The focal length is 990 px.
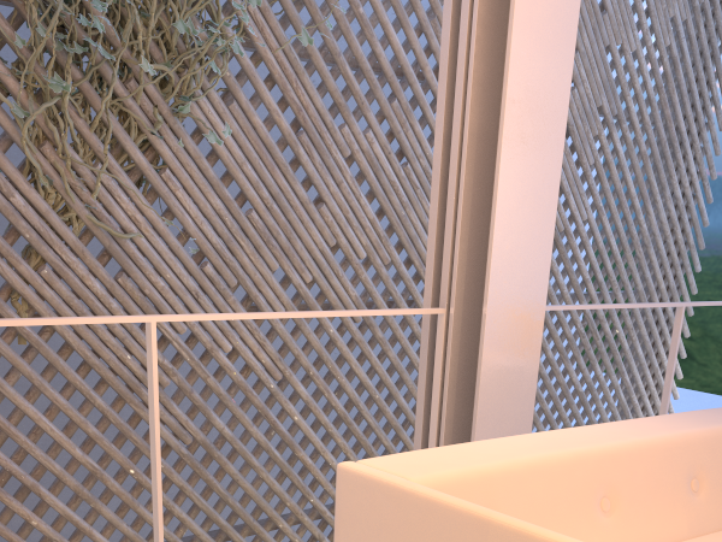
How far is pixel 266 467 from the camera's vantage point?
11.7ft

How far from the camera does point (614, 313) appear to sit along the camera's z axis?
16.5 feet

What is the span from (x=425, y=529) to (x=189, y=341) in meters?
2.30

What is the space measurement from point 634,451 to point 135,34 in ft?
6.97

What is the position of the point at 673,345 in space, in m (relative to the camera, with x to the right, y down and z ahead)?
(0.70, 0.16, 2.28)

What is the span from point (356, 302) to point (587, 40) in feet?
5.25

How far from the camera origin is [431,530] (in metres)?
1.10

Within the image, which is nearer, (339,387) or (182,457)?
(182,457)

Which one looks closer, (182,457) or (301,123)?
(182,457)

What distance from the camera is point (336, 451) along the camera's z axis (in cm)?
382

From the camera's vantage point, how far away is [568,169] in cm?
460

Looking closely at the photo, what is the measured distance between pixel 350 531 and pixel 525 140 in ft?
2.61

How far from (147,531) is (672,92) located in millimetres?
3204

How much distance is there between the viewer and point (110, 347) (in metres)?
3.04

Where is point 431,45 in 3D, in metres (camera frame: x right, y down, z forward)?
(0.25, -0.73, 3.94)

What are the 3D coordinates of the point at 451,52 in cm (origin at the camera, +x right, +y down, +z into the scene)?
(15, -33, 183)

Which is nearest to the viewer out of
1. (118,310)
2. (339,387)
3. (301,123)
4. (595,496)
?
(595,496)

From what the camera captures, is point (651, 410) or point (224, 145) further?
point (651, 410)

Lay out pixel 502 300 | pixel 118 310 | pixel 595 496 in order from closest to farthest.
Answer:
pixel 595 496, pixel 502 300, pixel 118 310

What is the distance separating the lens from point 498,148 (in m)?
1.74

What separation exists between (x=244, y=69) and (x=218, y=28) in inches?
12.1

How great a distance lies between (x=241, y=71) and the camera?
343cm

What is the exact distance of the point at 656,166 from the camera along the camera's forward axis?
16.9 feet
